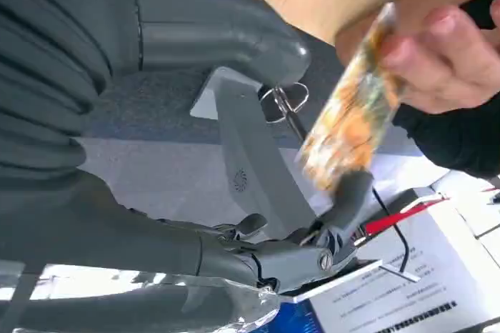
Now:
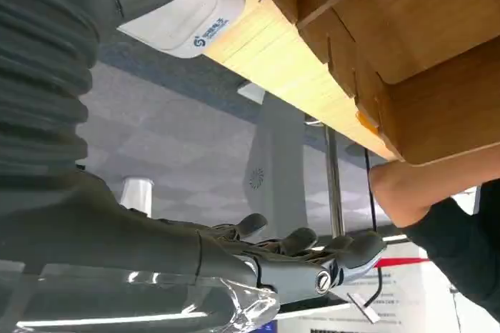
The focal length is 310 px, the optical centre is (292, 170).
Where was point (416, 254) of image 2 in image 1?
[429, 217]
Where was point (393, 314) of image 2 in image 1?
[435, 282]
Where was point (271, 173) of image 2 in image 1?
[252, 167]
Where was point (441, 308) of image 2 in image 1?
[477, 259]
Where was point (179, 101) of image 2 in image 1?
[139, 148]
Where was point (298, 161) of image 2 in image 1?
[273, 150]
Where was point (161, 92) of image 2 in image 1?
[117, 146]
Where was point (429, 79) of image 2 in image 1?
out of view
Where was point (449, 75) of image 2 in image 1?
out of view
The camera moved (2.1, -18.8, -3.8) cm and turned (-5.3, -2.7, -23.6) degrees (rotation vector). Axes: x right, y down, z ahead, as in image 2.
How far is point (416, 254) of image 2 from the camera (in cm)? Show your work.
Same point in image 1: (429, 217)
Lens distortion: small
Corrected for the turn = (429, 217) rotated by (5.3, 2.7, 23.6) degrees = (419, 243)
Disparity in y = 243 - 254 = -11 px
Pixels from centre = 243 - 170 = 73 px
Depth = (focal length × move down - pixels from centre × move ahead) / disparity = (310 × (-18.8) - 73 × (-3.8)) / (-11) = (-5828 - (-277.4)) / (-11) = -5550.6 / (-11) = 504.6 cm
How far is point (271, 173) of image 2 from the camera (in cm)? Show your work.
Same point in image 1: (252, 167)
Lens distortion: small
Corrected for the turn = (252, 167) rotated by (5.3, 2.7, 23.6) degrees = (277, 126)
Disparity in y = 126 - 173 = -47 px
Pixels from centre = 126 - 170 = -44 px
Depth = (focal length × move down - pixels from centre × move ahead) / disparity = (310 × (-18.8) - (-44) × (-3.8)) / (-47) = (-5828 - 167.2) / (-47) = -5995.2 / (-47) = 127.6 cm
